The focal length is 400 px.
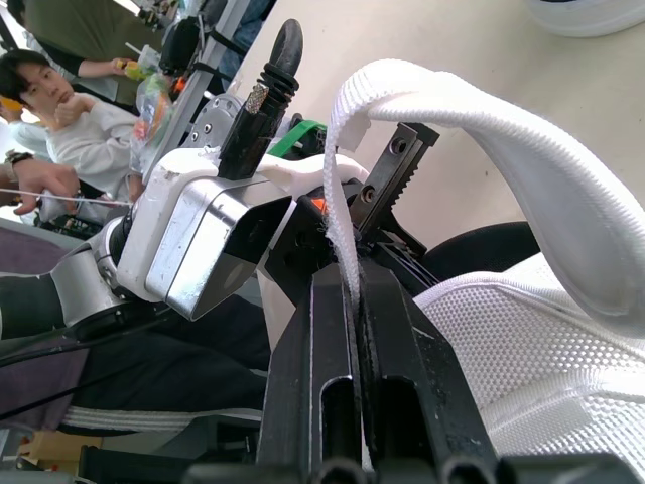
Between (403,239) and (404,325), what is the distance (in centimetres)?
9.5

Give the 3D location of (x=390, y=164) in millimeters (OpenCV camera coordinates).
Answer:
(24, -29, 146)

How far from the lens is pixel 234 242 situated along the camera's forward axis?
4.61 inches

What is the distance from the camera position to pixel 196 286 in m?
0.12

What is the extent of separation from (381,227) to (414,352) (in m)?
0.10

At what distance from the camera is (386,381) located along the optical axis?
60 millimetres

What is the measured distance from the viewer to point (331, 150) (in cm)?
7.8

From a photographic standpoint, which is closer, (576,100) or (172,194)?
(172,194)

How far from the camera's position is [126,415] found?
70.4 centimetres

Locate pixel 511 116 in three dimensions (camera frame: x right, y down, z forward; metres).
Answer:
(0.029, -0.020, 0.061)

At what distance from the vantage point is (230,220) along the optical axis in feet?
0.36

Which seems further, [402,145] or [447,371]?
[402,145]

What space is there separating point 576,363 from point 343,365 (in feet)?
0.21

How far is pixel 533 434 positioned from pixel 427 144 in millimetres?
95

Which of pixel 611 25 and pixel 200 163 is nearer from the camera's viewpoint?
pixel 200 163

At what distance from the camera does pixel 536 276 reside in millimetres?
102

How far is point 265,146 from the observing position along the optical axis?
12.3cm

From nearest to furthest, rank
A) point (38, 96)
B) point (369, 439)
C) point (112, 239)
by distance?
1. point (369, 439)
2. point (112, 239)
3. point (38, 96)

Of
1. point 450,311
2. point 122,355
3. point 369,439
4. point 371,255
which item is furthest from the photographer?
point 122,355

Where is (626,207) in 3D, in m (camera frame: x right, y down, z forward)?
(0.048, -0.006, 0.062)

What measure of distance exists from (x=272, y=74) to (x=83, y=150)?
1673mm

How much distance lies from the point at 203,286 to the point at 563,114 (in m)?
0.17

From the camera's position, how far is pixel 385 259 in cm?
14.7
